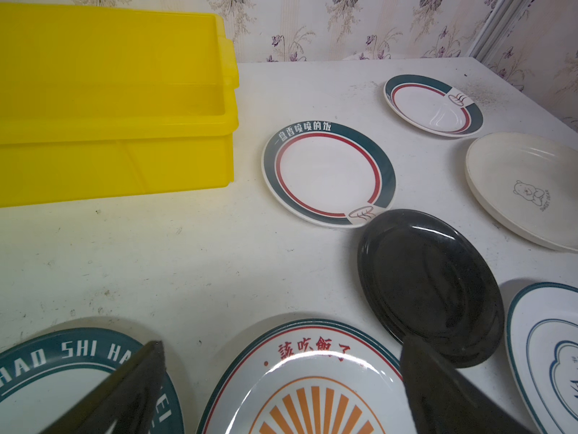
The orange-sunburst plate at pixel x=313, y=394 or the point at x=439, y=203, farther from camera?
point at x=439, y=203
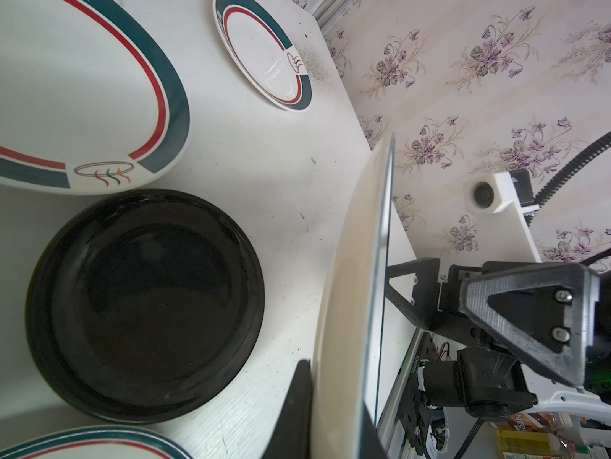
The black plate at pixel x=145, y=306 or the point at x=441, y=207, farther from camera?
point at x=441, y=207
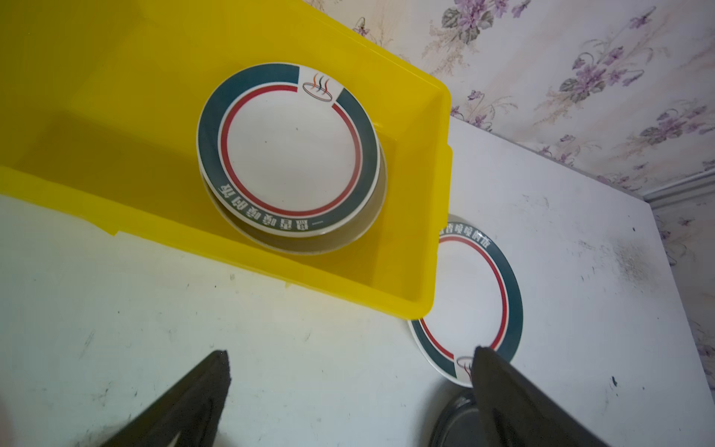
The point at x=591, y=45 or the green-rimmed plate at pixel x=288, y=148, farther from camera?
point at x=591, y=45
